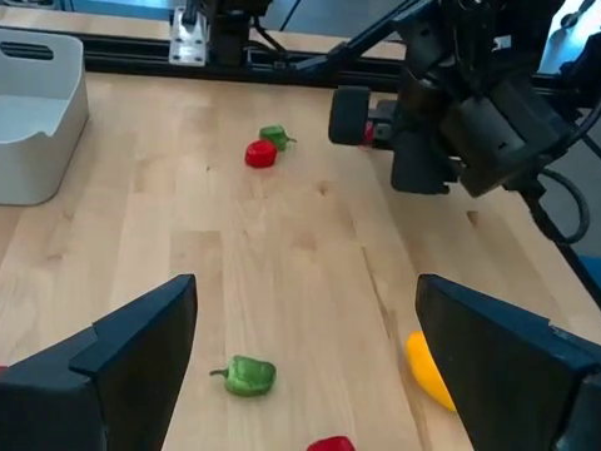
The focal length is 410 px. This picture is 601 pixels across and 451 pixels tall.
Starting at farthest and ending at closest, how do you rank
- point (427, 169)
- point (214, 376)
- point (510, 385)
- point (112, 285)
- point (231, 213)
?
point (231, 213) > point (427, 169) > point (112, 285) > point (214, 376) > point (510, 385)

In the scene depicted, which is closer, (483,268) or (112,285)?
(112,285)

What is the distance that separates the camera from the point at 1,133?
42.9 centimetres

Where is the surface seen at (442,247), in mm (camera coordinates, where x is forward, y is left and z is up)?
(441, -150, -23)

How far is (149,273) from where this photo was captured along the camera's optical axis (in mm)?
351

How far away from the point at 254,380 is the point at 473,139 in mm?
235

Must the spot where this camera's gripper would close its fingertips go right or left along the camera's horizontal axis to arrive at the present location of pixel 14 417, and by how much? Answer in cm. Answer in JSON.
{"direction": "left", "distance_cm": 3.2}

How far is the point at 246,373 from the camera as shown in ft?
0.934

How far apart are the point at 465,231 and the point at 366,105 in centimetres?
17.8

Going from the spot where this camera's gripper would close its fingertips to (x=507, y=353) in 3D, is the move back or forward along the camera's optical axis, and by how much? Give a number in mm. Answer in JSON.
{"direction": "back", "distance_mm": 35}

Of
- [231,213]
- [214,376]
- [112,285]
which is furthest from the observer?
[231,213]

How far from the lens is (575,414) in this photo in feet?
0.201

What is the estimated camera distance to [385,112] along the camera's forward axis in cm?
43.2

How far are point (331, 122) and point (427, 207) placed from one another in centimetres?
15.2

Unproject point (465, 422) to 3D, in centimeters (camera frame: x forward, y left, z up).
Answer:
(8.9, -3.5, -4.2)

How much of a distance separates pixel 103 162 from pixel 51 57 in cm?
14.5

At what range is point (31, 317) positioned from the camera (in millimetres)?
303

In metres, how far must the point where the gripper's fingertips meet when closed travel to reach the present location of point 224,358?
0.228

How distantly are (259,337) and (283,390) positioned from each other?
46 millimetres

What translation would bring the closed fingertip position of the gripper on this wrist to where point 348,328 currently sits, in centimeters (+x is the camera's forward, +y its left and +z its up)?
(24.3, -3.9, -6.9)

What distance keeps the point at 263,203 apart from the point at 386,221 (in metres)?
0.136

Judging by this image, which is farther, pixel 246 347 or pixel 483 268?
pixel 483 268

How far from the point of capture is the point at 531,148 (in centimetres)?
28.6

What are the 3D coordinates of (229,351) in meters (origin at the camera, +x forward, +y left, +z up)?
(0.318, 0.057, -0.100)

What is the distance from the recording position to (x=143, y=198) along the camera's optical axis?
0.408 m

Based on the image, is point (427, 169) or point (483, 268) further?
point (483, 268)

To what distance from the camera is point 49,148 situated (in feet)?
1.172
